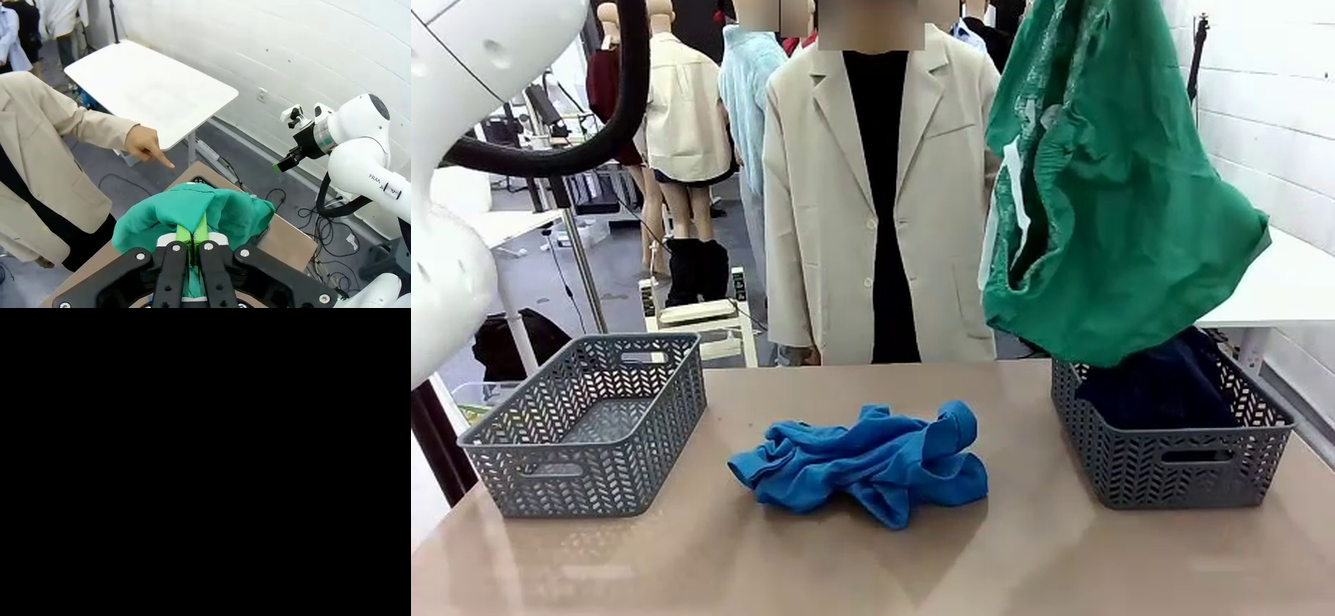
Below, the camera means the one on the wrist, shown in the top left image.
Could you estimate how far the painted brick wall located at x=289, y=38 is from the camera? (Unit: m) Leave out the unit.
1.31
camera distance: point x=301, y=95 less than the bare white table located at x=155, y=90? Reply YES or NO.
NO
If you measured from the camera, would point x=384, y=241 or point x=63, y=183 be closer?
point x=63, y=183
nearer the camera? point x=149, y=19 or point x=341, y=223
point x=341, y=223
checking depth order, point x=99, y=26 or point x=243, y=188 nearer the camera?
point x=243, y=188
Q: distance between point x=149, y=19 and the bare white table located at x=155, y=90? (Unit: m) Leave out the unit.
1.34
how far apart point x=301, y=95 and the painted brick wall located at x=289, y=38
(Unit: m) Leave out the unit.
0.41
